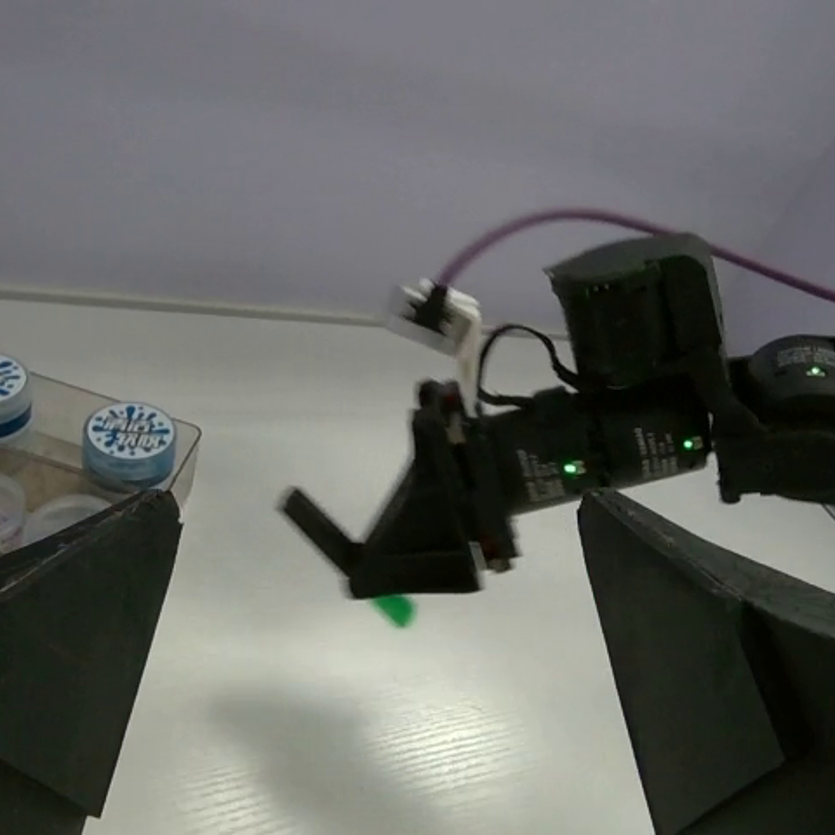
I'd like the distance from the camera to the green highlighter.
Options: 9 inches | 16 inches | 51 inches | 29 inches

16 inches

